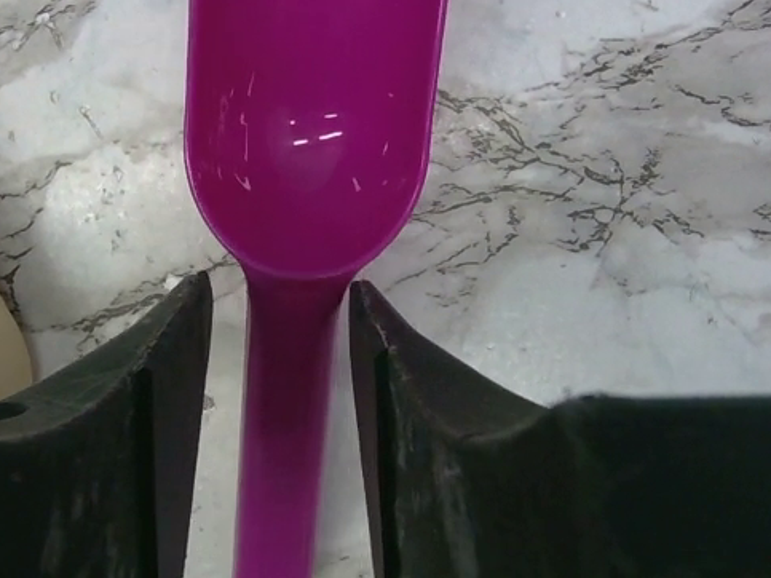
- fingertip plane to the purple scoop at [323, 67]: 3.4 cm
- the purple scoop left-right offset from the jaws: right: 1.0 cm
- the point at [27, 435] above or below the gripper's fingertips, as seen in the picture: below
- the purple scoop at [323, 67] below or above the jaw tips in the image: above
